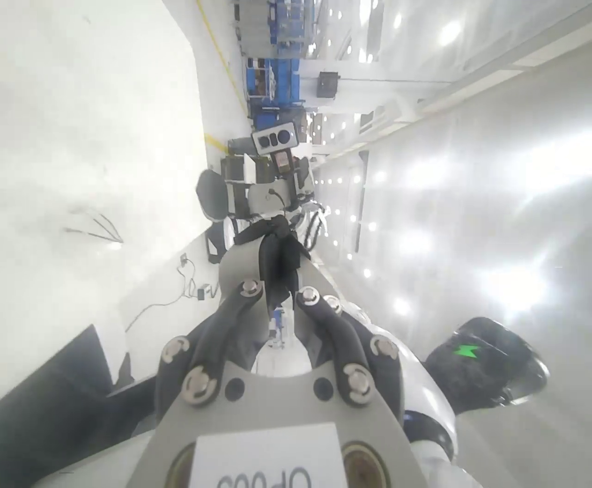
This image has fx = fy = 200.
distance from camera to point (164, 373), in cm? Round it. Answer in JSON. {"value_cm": 7}
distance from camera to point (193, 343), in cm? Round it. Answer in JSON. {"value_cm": 8}
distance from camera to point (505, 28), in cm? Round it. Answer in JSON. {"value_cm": 358}
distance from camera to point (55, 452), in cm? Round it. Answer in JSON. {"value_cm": 49}
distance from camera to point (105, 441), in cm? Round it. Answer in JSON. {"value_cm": 55}
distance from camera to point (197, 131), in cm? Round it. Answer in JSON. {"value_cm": 71}
